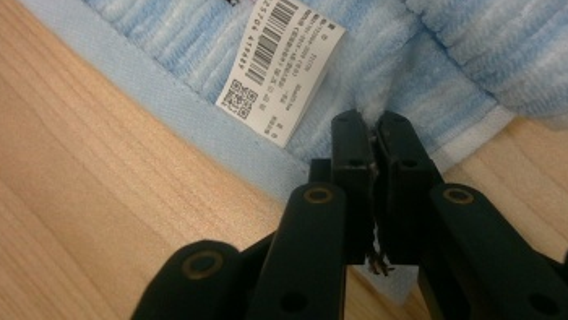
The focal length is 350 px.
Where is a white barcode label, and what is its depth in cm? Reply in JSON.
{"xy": [281, 65], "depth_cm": 9.5}
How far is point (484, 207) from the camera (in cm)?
7.0
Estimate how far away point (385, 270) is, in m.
0.086
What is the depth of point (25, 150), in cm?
11.0
